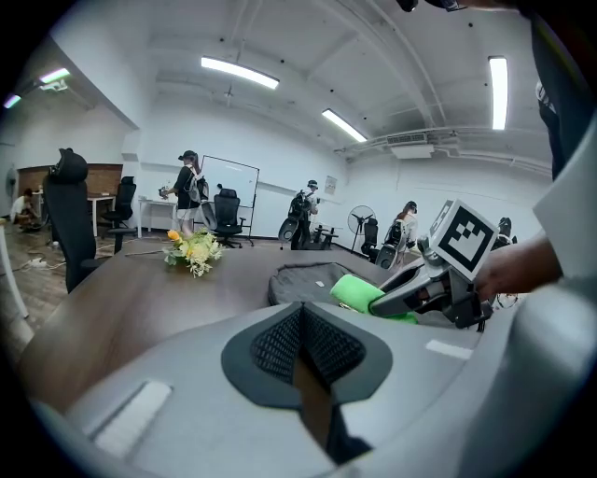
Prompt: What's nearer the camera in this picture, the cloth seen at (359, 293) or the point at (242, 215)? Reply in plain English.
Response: The cloth seen at (359, 293) and the point at (242, 215) differ in depth, and the closer of them is the cloth seen at (359, 293).

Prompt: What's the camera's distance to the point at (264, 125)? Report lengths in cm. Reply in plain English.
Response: Looking through the camera, the point at (264, 125) is about 271.9 centimetres away.

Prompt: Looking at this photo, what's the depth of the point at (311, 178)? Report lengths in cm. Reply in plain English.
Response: The point at (311, 178) appears at a camera distance of 371.5 centimetres.

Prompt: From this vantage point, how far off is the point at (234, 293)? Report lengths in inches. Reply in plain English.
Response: The distance from the camera to the point at (234, 293) is 12.0 inches.

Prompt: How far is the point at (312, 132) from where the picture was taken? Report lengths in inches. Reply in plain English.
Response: The point at (312, 132) sits 120.5 inches from the camera.

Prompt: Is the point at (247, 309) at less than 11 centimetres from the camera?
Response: no

